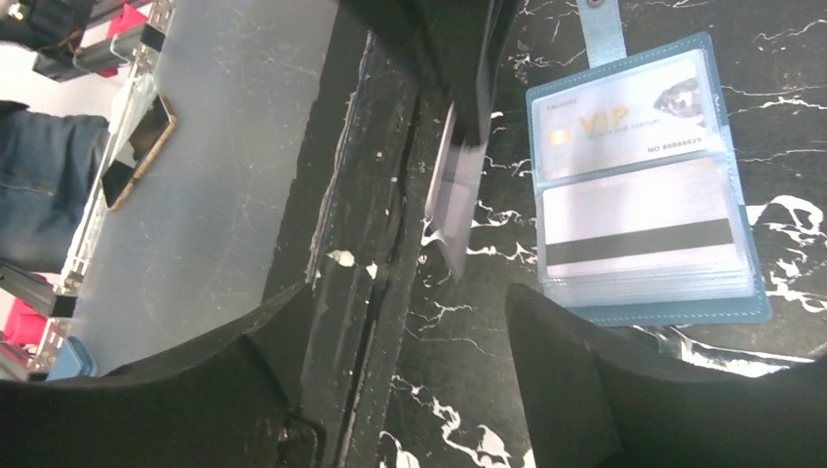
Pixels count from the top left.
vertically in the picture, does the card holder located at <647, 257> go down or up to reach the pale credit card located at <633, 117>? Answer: up
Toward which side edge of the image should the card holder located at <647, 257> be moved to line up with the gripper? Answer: left
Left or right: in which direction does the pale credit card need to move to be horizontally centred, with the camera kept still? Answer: left
